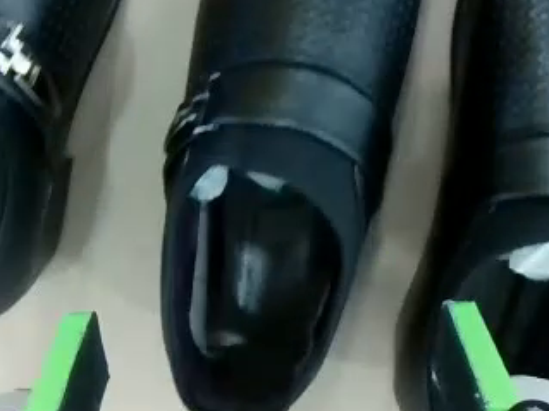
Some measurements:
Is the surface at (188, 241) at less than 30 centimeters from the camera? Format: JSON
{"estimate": true}
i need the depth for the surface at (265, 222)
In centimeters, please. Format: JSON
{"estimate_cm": 19.6}
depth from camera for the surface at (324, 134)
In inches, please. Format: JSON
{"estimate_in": 7.4}
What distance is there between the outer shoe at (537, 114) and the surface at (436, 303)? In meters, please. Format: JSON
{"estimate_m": 0.075}
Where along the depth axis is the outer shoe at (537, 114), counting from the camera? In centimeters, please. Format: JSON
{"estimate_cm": 19.8}
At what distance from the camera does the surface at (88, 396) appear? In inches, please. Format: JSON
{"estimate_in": 4.8}
